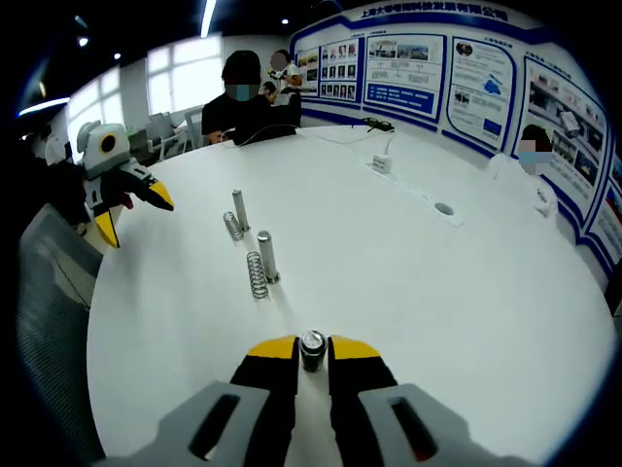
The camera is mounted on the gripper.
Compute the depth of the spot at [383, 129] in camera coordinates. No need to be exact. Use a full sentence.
The camera depth at the spot at [383, 129] is 84 centimetres.
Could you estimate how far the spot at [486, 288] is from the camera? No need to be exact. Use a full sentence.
Looking through the camera, the spot at [486, 288] is about 19 centimetres away.
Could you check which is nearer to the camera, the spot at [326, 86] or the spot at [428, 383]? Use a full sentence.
Of the spot at [326, 86] and the spot at [428, 383], nearest the camera position is the spot at [428, 383].
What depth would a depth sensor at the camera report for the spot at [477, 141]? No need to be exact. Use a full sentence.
The distance between the lens and the spot at [477, 141] is 129 centimetres.
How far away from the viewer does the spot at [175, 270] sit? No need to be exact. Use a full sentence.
The camera sees the spot at [175, 270] at a depth of 20 centimetres.
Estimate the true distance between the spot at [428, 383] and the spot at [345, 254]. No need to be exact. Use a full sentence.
From the spot at [428, 383] to the spot at [345, 254] it is 16 centimetres.
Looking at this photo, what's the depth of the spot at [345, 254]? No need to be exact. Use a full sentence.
Along the camera's viewing axis, the spot at [345, 254] is 23 centimetres out.
